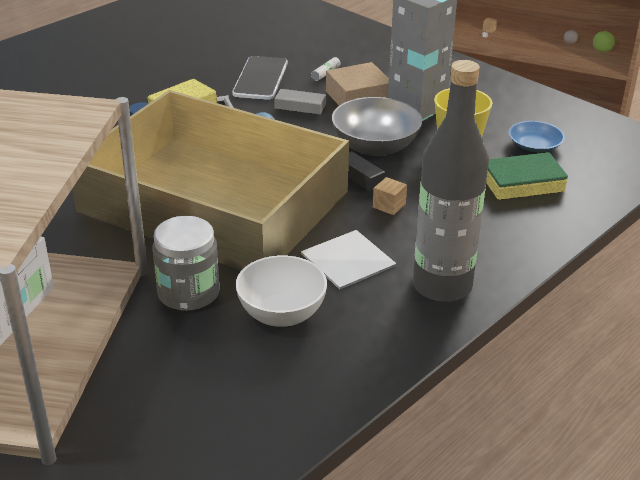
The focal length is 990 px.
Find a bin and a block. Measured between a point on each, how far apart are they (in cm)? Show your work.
Bin: pixel (220, 175), depth ~ 145.3 cm
Block: pixel (364, 172), depth ~ 142.2 cm
Difference across the image ~ 20.9 cm
Depth difference = 145.3 - 142.2 = 3.1 cm
Distance = sqrt(difference across the image**2 + depth difference**2) = sqrt(20.9**2 + 3.1**2) = 21.1 cm
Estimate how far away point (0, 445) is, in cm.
101.7
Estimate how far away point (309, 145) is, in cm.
140.9
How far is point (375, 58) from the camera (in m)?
1.778
